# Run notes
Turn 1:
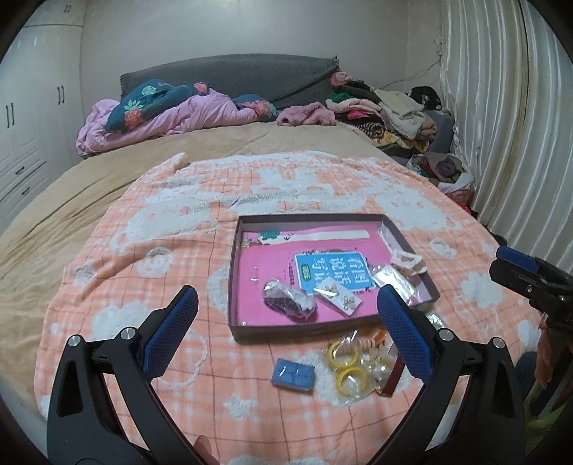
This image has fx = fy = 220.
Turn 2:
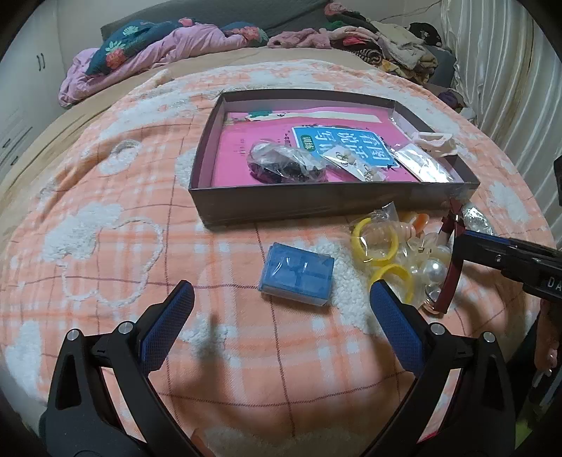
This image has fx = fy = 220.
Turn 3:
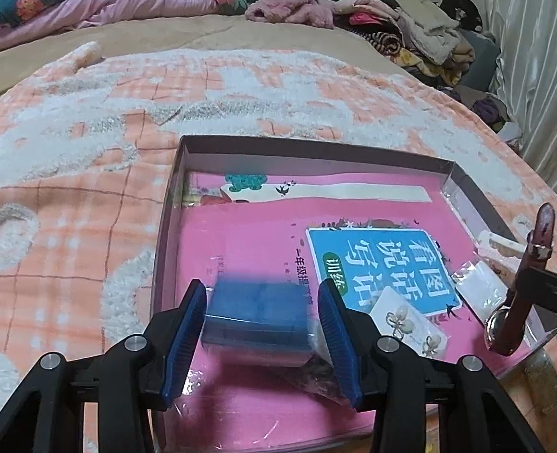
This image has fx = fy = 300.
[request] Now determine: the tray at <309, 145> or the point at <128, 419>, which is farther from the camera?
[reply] tray at <309, 145>
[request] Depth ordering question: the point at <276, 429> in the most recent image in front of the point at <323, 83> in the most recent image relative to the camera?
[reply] yes
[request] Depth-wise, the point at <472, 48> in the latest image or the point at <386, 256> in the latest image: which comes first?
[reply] point at <386, 256> in the latest image
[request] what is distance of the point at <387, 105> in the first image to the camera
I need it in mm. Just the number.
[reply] 1557
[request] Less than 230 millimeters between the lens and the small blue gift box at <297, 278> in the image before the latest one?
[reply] yes
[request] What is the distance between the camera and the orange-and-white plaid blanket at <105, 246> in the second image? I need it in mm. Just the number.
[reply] 149
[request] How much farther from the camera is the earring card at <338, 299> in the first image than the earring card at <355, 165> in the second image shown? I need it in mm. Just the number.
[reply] 91
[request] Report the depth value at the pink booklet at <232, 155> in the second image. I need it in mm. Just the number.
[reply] 230
